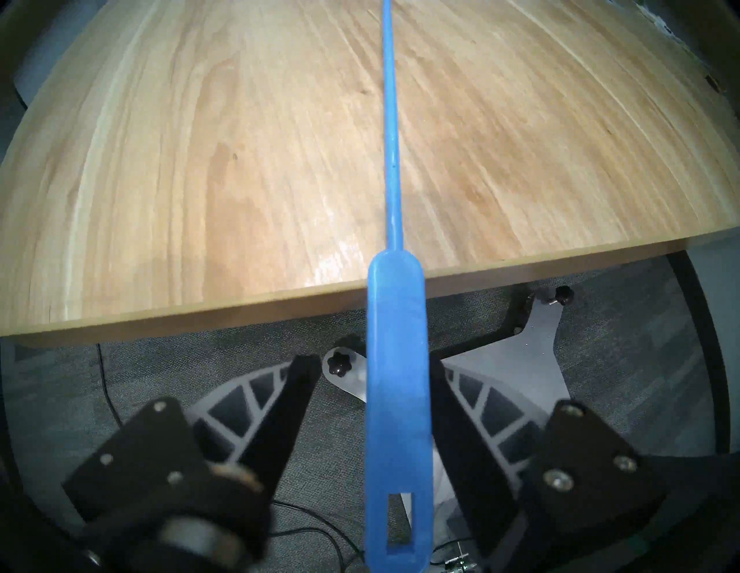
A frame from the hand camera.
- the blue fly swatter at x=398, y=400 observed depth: 87 millimeters.
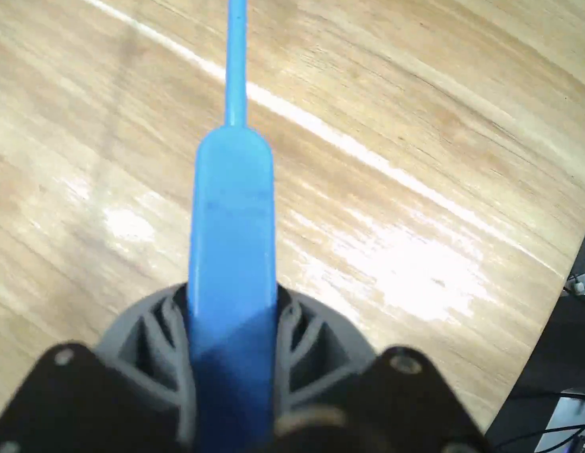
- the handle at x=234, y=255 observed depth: 110 millimeters.
